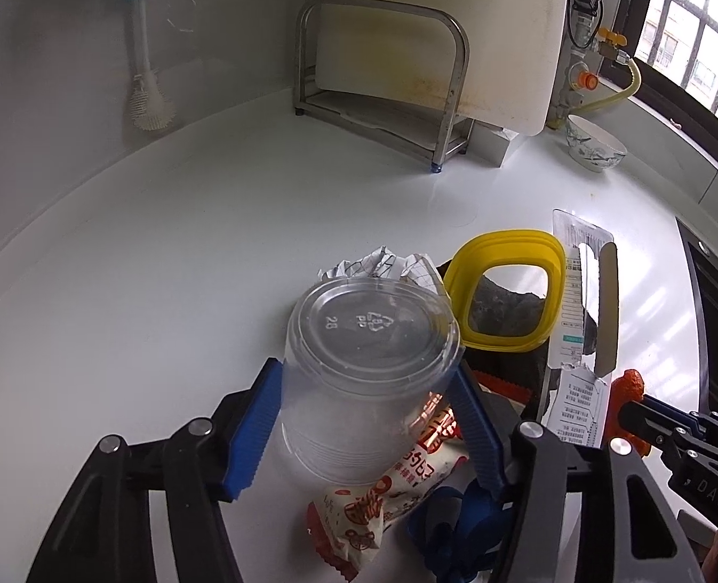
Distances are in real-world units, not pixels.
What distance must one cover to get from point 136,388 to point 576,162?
0.605 meters

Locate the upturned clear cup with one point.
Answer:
(366,378)

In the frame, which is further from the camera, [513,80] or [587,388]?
[513,80]

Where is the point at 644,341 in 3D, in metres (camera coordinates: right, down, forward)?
(0.257, 0.048, 0.209)

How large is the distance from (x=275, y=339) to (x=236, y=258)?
0.246 feet

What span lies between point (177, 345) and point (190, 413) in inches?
1.79

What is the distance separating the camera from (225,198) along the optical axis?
268 millimetres

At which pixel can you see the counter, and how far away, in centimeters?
(206, 244), 23.2 centimeters

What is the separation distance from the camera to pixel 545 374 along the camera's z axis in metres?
0.133

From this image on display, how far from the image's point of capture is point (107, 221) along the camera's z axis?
0.788 feet

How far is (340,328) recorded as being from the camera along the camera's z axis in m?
0.092

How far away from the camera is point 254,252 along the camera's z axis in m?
0.231

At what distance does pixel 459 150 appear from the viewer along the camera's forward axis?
0.344 meters

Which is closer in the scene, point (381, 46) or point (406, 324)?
point (406, 324)

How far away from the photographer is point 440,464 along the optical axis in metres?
0.121

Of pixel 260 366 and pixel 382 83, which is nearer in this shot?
pixel 260 366

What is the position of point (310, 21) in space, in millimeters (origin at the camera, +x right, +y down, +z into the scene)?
(-60, -319, 286)

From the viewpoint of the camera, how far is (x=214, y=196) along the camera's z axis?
26.8cm

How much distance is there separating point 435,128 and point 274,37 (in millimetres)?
224
